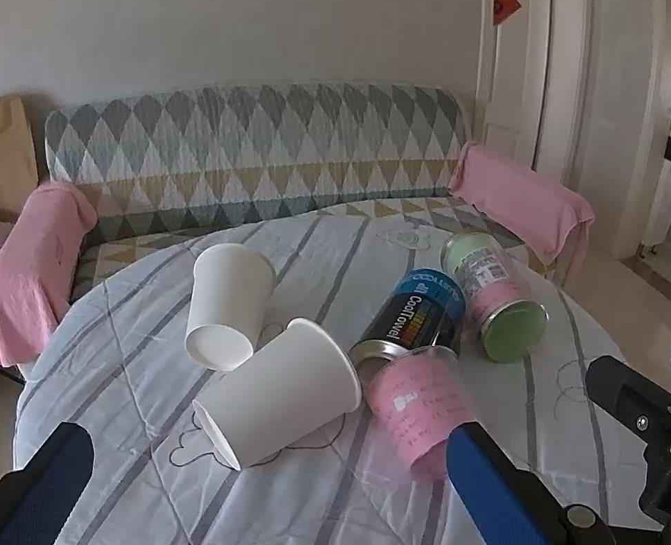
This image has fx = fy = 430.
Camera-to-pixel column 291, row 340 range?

approximately 26.0 centimeters

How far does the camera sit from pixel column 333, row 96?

approximately 147.1 centimeters

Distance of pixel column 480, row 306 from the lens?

approximately 34.5 centimeters

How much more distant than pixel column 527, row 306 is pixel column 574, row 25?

approximately 168.9 centimeters

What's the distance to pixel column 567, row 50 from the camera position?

approximately 213.5 centimeters

